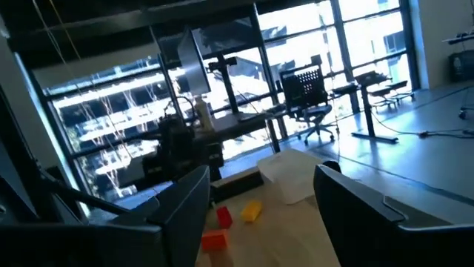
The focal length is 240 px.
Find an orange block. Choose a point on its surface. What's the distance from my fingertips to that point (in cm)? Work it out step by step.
Where the fingertips would meet: at (264, 175), depth ≈ 10.9 cm
Orange block: at (215, 239), depth ≈ 53.4 cm
Forward = object depth − fingertip depth = 53.4 − 10.9 = 42.5 cm
Right of the fingertips ≈ -6.9 cm
Down from the fingertips ≈ 21.6 cm
Distance = √(forward² + right² + down²) = √(42.5² + (-6.9)² + 21.6²) = 48.2 cm
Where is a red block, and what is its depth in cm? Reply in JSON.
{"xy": [224, 218], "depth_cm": 62.3}
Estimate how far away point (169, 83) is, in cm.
350.2
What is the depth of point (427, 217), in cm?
6.2
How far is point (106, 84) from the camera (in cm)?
331.8
